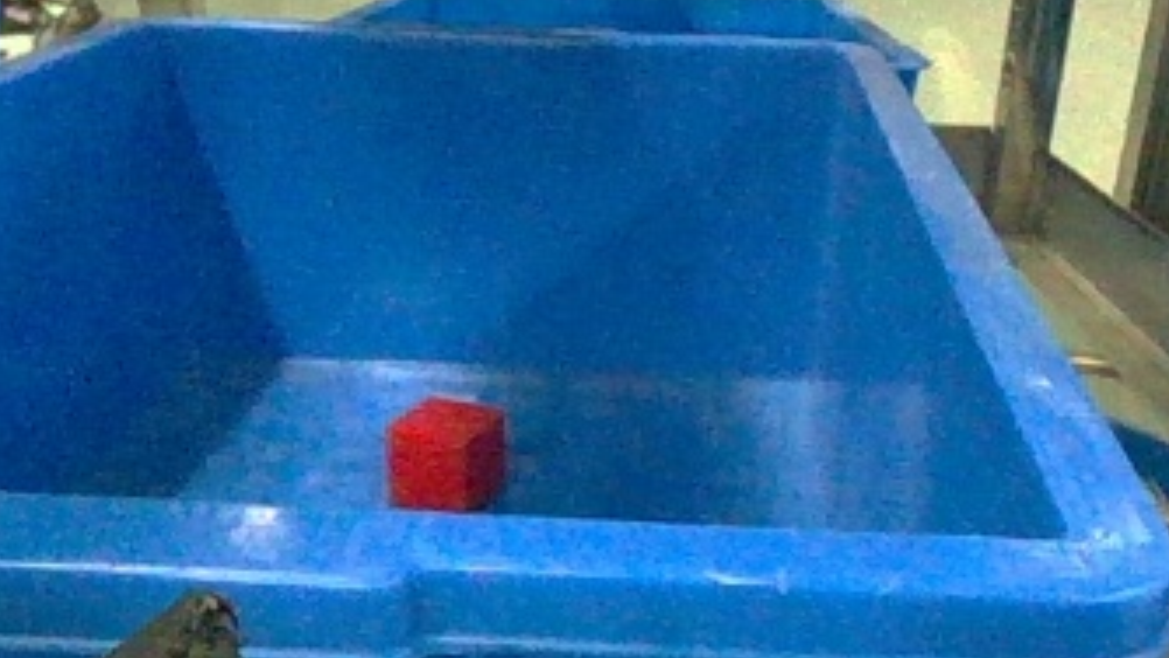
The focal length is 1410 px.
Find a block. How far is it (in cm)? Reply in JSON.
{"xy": [446, 456], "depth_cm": 54.8}
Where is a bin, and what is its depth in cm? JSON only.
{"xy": [425, 579], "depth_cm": 20.7}
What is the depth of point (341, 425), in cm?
64.0
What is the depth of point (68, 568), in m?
0.20
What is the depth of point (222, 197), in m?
0.68
